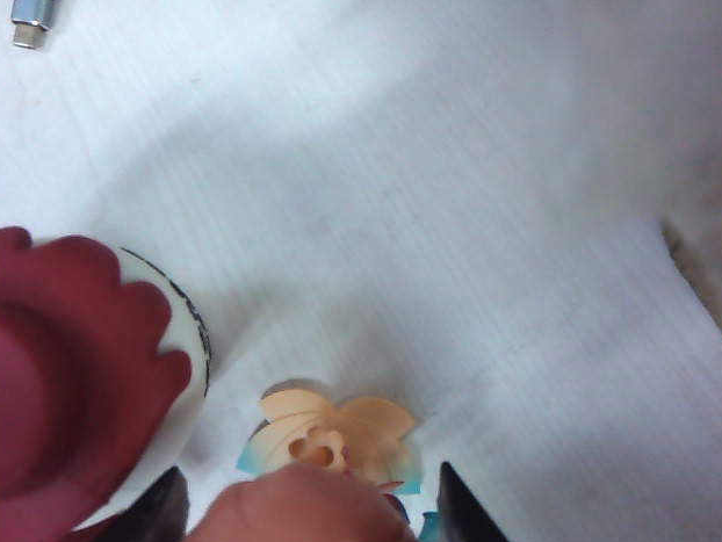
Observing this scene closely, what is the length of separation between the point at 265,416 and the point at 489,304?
78 millimetres

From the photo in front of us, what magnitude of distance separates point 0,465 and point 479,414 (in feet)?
0.401

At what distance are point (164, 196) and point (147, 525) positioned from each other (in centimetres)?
11.5

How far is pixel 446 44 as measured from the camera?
17.5 centimetres

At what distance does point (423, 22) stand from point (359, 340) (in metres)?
0.107

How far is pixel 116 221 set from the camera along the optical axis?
17.2cm

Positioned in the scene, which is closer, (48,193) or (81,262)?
(81,262)

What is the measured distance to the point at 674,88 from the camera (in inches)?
6.71

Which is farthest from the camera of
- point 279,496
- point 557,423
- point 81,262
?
point 557,423

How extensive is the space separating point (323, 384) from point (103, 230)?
8.6 cm

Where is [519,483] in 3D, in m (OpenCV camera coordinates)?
(0.048, 0.064, 0.161)

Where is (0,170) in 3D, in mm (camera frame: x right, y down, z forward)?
(-118, -33, 175)

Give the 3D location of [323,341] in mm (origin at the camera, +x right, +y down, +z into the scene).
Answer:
(-12, 22, 166)

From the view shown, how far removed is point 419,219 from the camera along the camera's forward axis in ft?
0.555

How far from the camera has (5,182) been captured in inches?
6.86

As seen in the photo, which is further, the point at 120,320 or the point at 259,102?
the point at 259,102

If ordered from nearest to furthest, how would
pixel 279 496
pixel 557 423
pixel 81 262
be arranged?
pixel 279 496
pixel 81 262
pixel 557 423

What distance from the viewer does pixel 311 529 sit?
8.1cm

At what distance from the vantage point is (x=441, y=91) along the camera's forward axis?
0.173 metres

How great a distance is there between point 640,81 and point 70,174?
0.617ft

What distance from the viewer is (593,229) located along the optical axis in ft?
0.548

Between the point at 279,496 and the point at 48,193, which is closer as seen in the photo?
the point at 279,496

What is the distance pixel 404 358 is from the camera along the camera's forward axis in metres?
0.165
